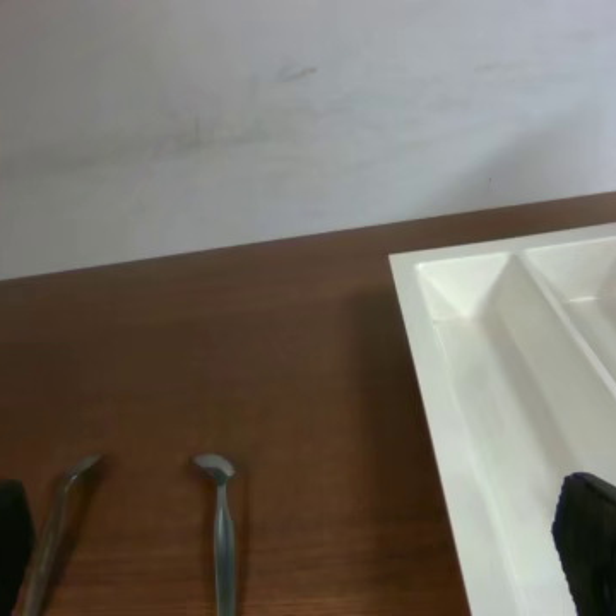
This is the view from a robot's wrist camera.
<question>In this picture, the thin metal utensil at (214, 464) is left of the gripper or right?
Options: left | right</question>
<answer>left</answer>
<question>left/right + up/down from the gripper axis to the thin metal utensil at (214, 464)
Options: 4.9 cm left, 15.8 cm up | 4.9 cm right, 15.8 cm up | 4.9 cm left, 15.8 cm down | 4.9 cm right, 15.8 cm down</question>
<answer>4.9 cm left, 15.8 cm down</answer>
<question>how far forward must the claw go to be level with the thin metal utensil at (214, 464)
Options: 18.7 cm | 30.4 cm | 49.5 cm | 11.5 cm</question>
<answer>18.7 cm</answer>
